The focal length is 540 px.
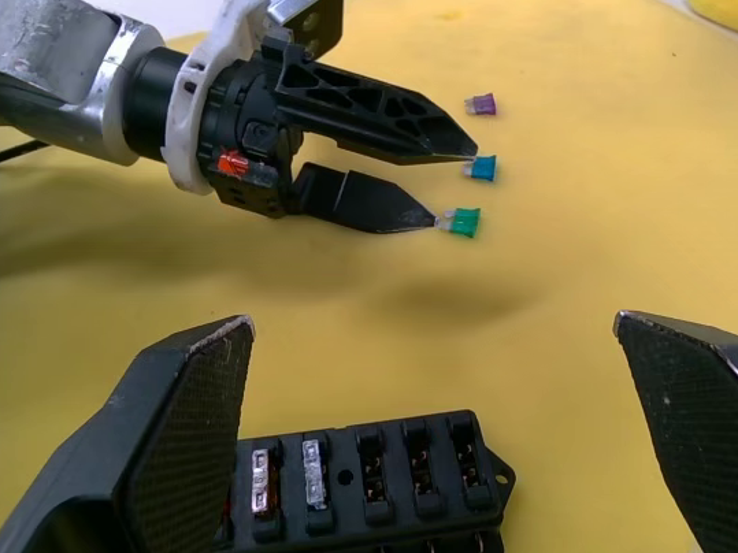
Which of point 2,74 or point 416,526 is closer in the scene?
point 416,526

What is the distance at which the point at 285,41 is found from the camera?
0.200m

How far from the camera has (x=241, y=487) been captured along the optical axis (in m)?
0.166

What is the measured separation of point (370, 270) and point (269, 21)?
0.378 ft

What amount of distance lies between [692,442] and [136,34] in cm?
24.2

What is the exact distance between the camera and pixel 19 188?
0.306m

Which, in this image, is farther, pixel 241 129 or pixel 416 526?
pixel 241 129

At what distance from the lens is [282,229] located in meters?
0.274

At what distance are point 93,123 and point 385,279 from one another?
13.8 cm

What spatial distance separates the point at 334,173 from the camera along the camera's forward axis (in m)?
0.283

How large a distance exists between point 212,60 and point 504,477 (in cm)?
19.0

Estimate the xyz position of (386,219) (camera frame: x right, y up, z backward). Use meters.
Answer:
(0.009, 0.028, -0.272)

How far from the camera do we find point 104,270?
0.859ft

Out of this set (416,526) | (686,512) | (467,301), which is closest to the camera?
(686,512)

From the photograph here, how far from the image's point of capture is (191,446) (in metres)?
0.073

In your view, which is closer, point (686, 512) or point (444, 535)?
point (686, 512)

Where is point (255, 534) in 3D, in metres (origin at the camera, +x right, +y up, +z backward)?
(-0.032, -0.074, -0.153)

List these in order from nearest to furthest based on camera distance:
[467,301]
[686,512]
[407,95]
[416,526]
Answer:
[686,512]
[416,526]
[407,95]
[467,301]

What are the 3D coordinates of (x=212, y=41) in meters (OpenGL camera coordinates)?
(-0.062, 0.093, -0.216)

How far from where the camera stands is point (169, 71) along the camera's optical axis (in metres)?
0.224

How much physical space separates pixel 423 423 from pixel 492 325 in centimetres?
7.3

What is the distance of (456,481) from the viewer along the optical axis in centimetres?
16.2
